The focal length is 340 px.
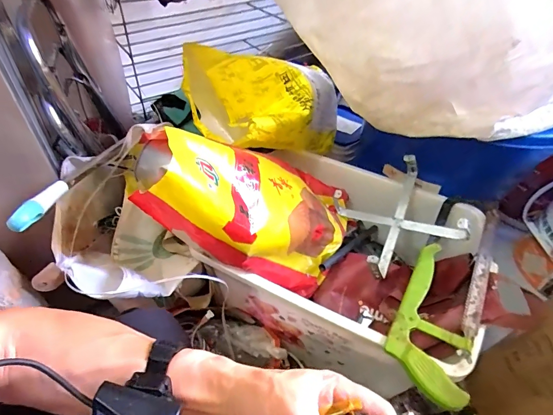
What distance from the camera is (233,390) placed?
11.34 inches

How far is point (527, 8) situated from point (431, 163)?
0.403 metres

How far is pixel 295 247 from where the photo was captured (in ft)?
2.128

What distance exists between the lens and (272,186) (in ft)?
2.018

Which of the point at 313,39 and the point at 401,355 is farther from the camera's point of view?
the point at 313,39

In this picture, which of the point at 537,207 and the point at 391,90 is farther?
the point at 537,207

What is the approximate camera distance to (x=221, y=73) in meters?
0.688

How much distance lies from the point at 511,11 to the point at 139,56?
1.051 meters

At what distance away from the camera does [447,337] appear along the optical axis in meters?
0.535

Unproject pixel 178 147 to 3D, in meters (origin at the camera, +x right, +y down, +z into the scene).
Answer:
(-0.142, -0.087, 0.477)

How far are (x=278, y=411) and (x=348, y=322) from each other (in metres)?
0.331

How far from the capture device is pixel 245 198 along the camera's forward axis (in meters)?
0.554

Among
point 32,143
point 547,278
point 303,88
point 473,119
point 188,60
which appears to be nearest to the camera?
point 32,143

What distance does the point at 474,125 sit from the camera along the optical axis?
613mm

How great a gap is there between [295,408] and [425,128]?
55.2cm

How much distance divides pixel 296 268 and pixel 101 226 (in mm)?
408

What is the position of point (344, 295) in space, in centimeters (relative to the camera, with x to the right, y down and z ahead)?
(13.6, 17.9, 70.8)

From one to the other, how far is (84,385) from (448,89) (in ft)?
2.214

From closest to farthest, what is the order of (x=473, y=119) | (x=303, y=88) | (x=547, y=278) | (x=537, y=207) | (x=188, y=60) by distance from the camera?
(x=473, y=119), (x=188, y=60), (x=303, y=88), (x=547, y=278), (x=537, y=207)

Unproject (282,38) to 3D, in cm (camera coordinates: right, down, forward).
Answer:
(2.1, -74.7, 151.4)

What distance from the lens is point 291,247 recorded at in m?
0.641

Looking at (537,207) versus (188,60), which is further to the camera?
(537,207)

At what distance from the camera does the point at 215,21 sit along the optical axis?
1.280m
